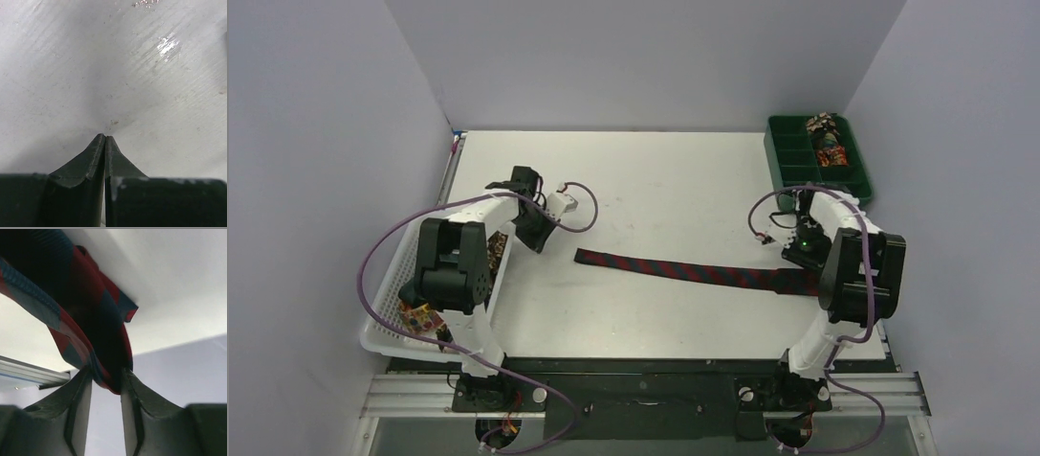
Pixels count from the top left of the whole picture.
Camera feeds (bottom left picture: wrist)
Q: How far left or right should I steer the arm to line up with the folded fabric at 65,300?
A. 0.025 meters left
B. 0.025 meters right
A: A
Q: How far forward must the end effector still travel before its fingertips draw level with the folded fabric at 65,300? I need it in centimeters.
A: 2.4 centimeters.
